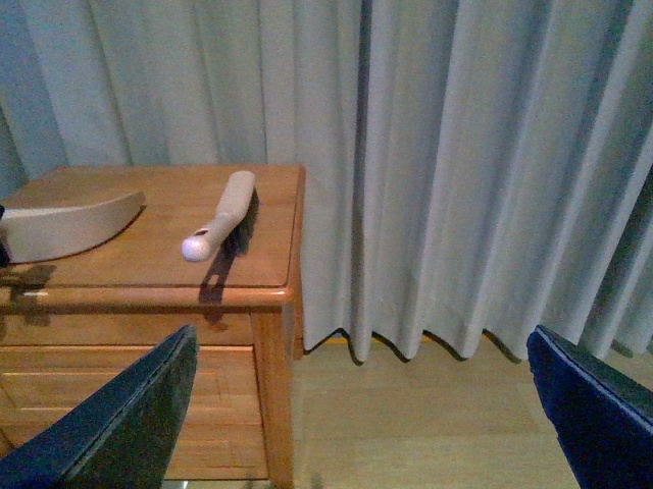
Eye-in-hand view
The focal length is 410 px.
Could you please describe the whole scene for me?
A brown wooden cabinet with drawer-like front panels stands on the left, with a pale curved object and a light grey, rod-like object with a rounded end lying on top. Long pale grey curtains hang behind it, and the floor is a plain yellowish beige. Two dark blue shapes, probably the gripper's fingers, come in from the lower left and right edges.

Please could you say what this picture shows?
It shows a wooden cabinet with two pale objects on top, standing in front of long grey curtains.

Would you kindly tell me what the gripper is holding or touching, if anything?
Nothing, it appears empty.

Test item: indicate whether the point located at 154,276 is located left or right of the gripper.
Left.

